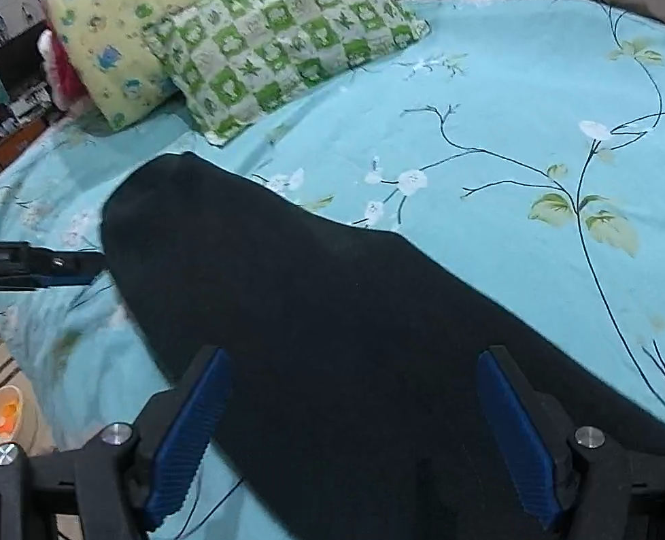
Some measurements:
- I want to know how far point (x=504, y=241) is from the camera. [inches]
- Somewhere near 10.1 in.
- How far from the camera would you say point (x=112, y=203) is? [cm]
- About 37.1 cm.
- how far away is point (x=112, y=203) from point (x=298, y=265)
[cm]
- I'd say 22.6 cm.
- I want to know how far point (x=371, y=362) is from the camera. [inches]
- About 8.5 in.
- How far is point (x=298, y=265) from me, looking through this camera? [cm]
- Roughly 27.8 cm.
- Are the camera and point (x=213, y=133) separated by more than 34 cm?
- Yes.
